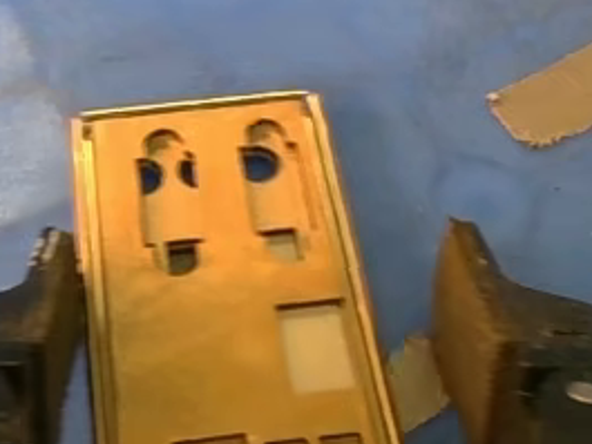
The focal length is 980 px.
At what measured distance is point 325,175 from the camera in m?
0.187

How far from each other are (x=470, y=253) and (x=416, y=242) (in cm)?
3.2

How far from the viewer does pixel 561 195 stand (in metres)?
0.197

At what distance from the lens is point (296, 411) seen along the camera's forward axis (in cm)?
16.0

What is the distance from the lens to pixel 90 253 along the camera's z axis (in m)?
0.175

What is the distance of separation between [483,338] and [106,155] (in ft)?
0.278

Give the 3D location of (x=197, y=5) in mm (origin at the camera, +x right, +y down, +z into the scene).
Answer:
(-23, -50, 224)

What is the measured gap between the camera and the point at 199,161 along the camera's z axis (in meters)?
0.187

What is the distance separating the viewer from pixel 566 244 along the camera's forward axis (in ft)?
0.625

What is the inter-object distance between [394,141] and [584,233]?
0.041 meters

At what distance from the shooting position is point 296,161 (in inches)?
7.48

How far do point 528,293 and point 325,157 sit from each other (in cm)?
5.6

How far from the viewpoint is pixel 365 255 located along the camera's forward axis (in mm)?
188

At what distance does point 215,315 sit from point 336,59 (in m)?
0.074

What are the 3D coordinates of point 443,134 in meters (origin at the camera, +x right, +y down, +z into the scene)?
(0.030, -0.018, 0.205)

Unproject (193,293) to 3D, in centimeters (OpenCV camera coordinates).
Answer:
(-1.8, 1.3, 17.1)

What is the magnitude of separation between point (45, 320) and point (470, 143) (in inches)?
4.11

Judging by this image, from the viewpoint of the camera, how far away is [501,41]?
0.221 meters
